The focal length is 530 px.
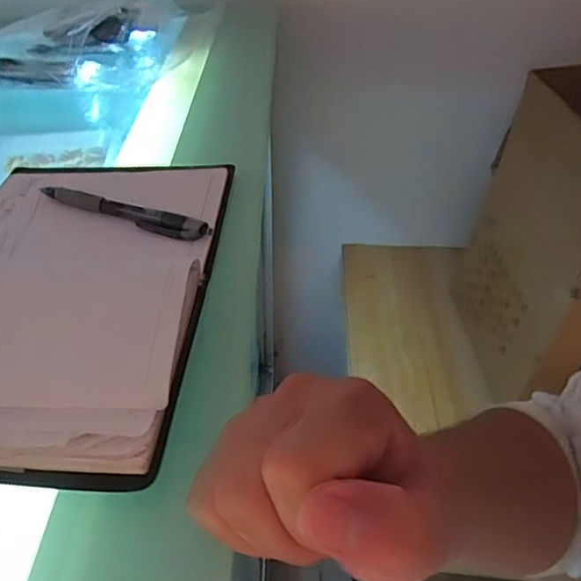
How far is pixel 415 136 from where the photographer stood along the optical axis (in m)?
1.090

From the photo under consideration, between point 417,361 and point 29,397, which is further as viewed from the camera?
point 417,361

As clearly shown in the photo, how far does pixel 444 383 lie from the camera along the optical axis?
2.691 feet

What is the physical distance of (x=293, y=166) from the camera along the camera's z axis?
1.119 meters

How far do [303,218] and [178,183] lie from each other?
34.17 inches

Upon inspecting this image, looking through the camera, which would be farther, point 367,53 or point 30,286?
point 367,53

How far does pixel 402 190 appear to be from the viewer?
47.45 inches

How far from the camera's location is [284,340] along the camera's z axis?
1.318m

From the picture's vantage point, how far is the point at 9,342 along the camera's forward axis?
9.43 inches

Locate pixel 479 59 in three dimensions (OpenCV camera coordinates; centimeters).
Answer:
(29.2, -36.4, 91.6)

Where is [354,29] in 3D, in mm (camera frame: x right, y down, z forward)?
(92, -400, 865)

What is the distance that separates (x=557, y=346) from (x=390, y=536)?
0.602 metres

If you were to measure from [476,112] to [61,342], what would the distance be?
988mm

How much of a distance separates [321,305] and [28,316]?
1124 mm

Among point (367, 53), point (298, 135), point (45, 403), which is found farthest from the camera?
point (298, 135)

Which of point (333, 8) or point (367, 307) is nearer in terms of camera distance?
point (333, 8)

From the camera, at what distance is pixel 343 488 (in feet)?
0.455

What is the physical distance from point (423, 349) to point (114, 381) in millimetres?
718

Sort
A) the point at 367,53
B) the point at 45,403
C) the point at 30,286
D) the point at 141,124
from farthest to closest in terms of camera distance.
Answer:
the point at 367,53 > the point at 141,124 > the point at 30,286 > the point at 45,403

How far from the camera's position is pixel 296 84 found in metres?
0.976

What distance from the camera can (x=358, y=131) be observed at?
1.071 metres

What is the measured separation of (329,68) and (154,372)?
0.840m

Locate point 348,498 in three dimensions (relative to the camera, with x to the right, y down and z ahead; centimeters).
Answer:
(1.4, 5.4, 13.7)
